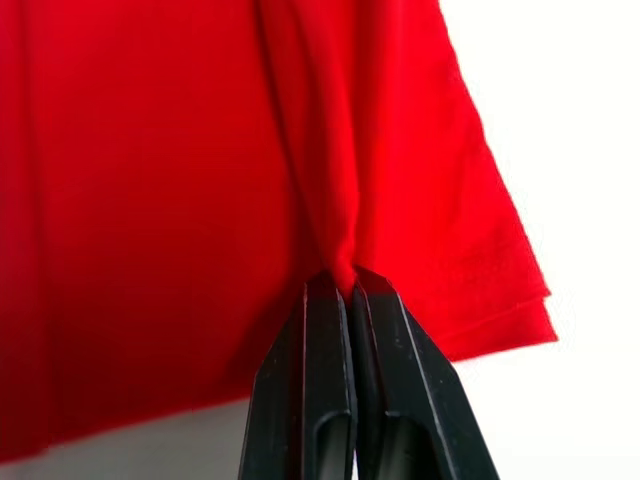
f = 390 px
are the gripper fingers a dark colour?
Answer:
yes, they're black
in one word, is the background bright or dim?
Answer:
bright
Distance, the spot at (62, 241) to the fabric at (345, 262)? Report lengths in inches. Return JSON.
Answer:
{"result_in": 2.7}
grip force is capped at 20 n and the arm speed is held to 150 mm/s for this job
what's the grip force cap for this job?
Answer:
20 n
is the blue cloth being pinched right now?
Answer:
the cloth is red, but yes, it's pinched
